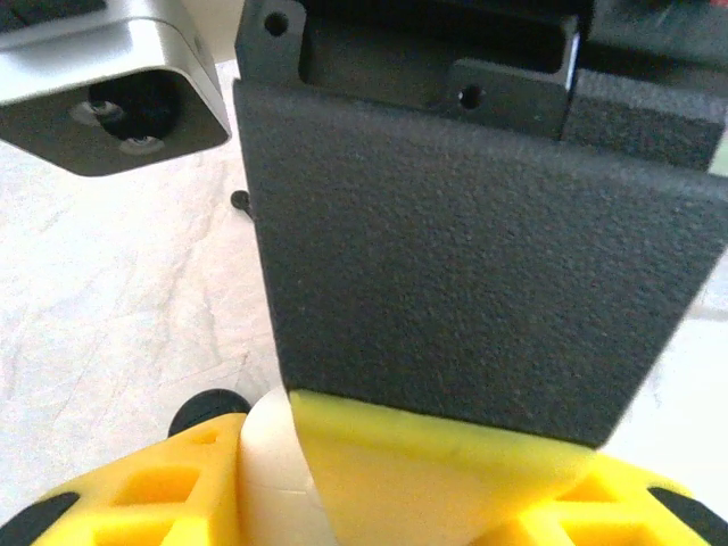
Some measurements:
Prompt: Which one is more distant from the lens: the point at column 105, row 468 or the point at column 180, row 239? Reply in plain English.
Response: The point at column 180, row 239 lies farther out.

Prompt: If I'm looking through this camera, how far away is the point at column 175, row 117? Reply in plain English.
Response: The camera is 10.4 centimetres from the point at column 175, row 117.

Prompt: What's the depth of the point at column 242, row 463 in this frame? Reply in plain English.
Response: 7.5 centimetres from the camera.

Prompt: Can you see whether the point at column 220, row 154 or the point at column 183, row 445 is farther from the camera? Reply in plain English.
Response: That's the point at column 220, row 154.

